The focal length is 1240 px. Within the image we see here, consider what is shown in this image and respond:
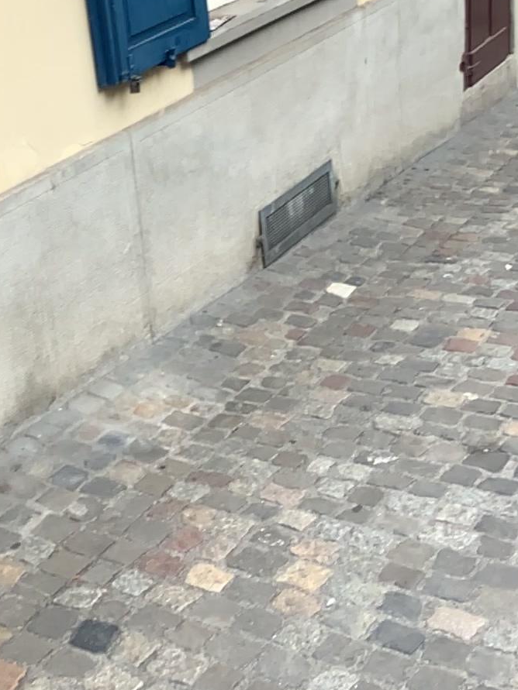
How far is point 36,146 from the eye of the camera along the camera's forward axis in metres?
3.33

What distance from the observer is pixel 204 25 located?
4.09 metres

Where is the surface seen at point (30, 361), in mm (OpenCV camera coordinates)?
(-635, 47, 3419)

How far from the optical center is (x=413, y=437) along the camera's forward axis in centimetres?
336

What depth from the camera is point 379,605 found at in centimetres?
262

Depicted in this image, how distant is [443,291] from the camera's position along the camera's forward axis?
4.40 m

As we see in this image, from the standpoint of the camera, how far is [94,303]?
3644 mm

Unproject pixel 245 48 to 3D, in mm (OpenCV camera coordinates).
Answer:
(-46, -1062, 4391)

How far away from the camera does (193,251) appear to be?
4142 millimetres

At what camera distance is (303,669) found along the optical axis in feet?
7.97

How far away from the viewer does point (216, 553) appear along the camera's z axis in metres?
2.83

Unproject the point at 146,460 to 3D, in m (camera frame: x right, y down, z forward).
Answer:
(-0.29, 0.30, 3.24)
